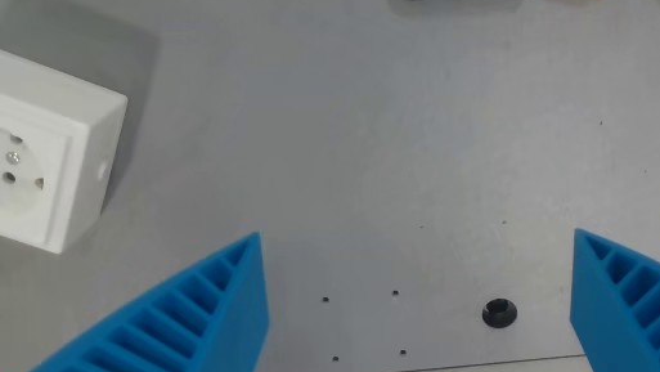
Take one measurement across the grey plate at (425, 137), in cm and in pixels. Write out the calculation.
Physical size ≈ 18.7 cm
Edges: (411, 3), (411, 368)
Size in pixels = 368 - 3 = 365 px
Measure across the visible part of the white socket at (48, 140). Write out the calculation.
Physical size ≈ 7.4 cm
Edges: (24, 241), (64, 74)
Size in pixels = sqrt((64 - 24)^2 + (241 - 74)^2) = 172 px
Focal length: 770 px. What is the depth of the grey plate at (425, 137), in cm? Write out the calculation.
Depth = focal length * physical size / size in pixels = 770 * 18.7 / 365 = 39.4 cm
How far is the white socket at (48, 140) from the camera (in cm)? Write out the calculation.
Depth = focal length * physical size / size in pixels = 770 * 7.4 / 172 = 33.1 cm
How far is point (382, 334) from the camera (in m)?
0.41
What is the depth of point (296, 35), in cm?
33.9
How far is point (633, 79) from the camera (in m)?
0.35
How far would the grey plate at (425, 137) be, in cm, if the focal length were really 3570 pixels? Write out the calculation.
Depth = focal length * physical size / size in pixels = 3570 * 18.7 / 365 = 182.9 cm
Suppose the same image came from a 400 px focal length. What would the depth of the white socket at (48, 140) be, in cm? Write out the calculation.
Depth = focal length * physical size / size in pixels = 400 * 7.4 / 172 = 17.2 cm
